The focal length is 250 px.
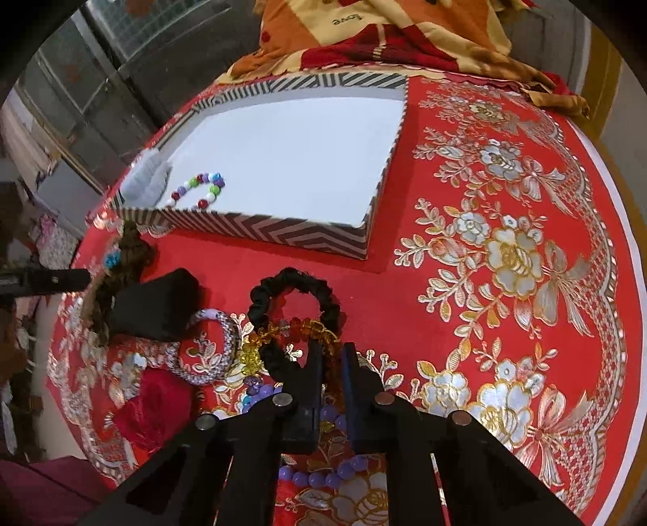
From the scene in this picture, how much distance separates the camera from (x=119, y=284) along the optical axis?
0.182 m

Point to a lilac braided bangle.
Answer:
[218,352]

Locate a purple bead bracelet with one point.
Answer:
(323, 477)

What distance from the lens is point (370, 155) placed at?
0.190 meters

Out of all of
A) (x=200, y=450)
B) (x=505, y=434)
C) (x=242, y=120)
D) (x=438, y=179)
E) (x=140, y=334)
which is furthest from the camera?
(x=242, y=120)

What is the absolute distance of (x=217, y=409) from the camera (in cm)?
13.8

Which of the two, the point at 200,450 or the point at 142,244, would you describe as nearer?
the point at 200,450

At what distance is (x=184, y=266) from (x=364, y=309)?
0.153 m

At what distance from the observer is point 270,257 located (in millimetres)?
173

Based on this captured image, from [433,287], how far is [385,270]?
1.24 inches

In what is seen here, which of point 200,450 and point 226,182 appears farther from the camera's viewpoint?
point 226,182

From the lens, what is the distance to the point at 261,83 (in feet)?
0.808

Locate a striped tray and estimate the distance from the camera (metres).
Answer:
(282,234), 0.153 metres

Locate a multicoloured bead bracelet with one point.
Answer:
[200, 189]

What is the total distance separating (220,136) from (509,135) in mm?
353

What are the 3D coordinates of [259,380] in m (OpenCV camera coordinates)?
(-0.039, 0.055, 0.137)

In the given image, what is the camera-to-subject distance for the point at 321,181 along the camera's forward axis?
0.188m

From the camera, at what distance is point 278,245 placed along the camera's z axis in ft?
0.573

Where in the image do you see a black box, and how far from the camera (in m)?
(153,307), 0.141 m

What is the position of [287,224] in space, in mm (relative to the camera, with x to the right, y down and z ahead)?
(-22, -36, 138)

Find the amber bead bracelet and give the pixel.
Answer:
(282,330)

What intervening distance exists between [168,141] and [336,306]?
36.1 cm

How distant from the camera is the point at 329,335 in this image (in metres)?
0.135
